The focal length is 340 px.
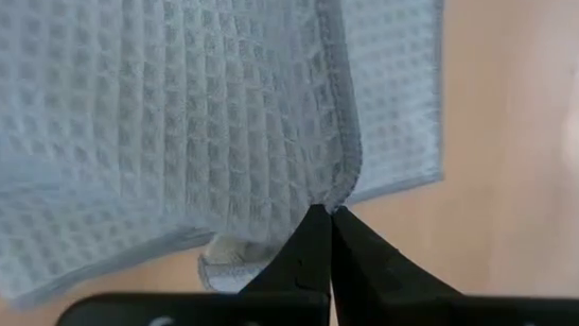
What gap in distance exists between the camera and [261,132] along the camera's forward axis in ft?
0.497

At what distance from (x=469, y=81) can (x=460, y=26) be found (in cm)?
2.9

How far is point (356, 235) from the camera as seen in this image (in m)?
0.082

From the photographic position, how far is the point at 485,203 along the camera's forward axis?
0.214m

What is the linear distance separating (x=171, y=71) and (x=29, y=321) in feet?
0.442

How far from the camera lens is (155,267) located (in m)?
0.169

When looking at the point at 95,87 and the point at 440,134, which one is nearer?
the point at 95,87

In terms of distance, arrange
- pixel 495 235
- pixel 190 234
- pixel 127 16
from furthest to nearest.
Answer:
1. pixel 495 235
2. pixel 190 234
3. pixel 127 16

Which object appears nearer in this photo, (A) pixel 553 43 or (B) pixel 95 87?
(B) pixel 95 87

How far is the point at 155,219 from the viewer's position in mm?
153

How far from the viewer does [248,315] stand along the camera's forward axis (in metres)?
0.035

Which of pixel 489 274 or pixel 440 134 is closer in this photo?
pixel 440 134

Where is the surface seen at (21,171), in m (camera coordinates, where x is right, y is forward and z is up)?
(-0.103, 0.134, -0.003)

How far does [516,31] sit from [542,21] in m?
0.017

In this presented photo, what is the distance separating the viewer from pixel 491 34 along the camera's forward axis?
179 millimetres

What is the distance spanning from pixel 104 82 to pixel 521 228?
0.856ft

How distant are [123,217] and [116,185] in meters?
0.016

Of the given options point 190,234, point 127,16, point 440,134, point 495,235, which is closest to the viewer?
point 127,16

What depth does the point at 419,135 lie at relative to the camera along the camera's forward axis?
184mm

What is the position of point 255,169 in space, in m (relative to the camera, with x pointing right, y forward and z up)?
(-0.015, 0.152, -0.003)

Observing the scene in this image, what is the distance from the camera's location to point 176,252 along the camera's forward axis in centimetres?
16.9

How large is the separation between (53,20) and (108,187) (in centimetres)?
6.4

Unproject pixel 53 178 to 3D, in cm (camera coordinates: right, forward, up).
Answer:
(-9.4, 13.8, -0.6)
